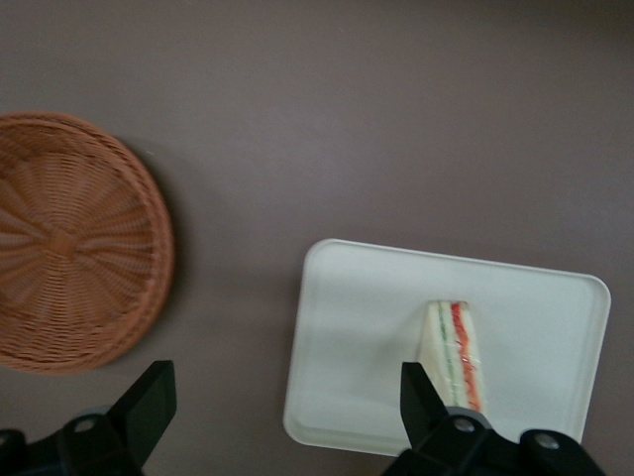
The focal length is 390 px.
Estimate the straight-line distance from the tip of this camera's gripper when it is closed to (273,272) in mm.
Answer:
317

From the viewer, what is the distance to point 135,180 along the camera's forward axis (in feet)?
1.335

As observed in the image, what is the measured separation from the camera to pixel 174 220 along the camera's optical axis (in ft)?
1.546

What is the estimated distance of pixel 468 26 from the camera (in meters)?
0.447

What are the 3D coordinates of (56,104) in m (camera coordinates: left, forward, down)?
(0.317, 0.461, -0.167)

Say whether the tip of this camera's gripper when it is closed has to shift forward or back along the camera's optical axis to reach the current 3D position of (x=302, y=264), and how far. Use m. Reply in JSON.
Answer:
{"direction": "forward", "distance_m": 0.312}

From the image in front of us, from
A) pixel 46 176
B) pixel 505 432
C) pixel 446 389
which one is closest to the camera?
pixel 446 389

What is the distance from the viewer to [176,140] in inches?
18.23

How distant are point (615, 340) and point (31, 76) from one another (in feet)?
2.573

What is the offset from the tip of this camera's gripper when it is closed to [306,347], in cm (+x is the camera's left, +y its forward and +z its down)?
(0.4, 31.9, 7.8)

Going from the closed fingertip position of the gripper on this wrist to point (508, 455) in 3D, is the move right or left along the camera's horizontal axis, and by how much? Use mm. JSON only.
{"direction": "right", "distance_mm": 61}

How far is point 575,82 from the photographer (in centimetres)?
45.0

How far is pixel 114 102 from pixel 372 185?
0.327 meters

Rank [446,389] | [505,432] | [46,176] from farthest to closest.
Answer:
1. [505,432]
2. [46,176]
3. [446,389]

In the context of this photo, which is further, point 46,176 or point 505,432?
point 505,432

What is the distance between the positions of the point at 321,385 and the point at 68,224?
366mm

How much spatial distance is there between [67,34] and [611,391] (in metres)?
0.797

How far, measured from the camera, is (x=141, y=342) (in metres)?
0.485

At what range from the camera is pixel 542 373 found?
48.2cm

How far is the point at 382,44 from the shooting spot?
0.451 metres

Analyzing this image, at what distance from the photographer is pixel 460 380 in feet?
1.354

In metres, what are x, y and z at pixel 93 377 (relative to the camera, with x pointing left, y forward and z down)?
(0.290, 0.490, 0.172)

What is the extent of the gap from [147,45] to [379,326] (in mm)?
441

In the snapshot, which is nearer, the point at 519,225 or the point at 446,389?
the point at 446,389

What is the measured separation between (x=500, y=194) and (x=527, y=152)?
59mm

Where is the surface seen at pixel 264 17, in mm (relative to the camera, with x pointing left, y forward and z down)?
(64, 450, -266)
